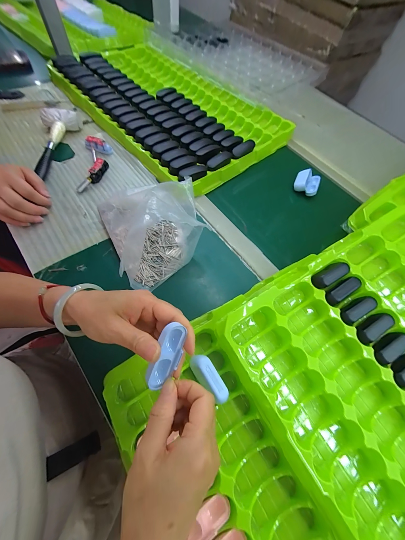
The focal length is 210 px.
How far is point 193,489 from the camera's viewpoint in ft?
0.48

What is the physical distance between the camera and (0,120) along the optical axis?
1.585 ft

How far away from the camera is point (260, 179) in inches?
19.33

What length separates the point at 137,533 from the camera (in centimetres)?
13.4

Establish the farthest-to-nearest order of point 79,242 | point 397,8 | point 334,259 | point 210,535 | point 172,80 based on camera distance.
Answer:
point 397,8 > point 172,80 > point 79,242 > point 334,259 > point 210,535

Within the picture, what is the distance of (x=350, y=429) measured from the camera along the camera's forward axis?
0.25 metres

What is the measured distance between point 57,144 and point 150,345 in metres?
0.51

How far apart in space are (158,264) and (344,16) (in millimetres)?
1237

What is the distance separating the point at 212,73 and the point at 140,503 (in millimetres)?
869

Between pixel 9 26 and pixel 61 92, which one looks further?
pixel 9 26

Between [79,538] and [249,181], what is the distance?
2.185 ft

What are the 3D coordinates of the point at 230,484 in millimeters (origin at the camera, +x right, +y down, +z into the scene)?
(31, 233, 227)

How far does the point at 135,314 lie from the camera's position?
206 mm

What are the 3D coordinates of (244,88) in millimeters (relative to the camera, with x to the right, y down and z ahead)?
(121, -517, 593)

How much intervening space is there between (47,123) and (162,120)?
0.25m

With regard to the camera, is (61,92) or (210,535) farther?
(61,92)

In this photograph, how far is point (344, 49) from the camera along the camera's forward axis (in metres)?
0.89

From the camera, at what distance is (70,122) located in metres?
0.47

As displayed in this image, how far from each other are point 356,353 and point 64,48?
3.178 ft

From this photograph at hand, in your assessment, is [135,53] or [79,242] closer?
[79,242]

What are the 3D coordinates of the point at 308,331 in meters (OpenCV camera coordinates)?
(0.154, 0.090, 0.305)

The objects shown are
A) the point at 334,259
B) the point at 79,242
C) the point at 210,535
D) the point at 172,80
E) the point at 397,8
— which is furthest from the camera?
the point at 397,8

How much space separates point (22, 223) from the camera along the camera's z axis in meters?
0.36
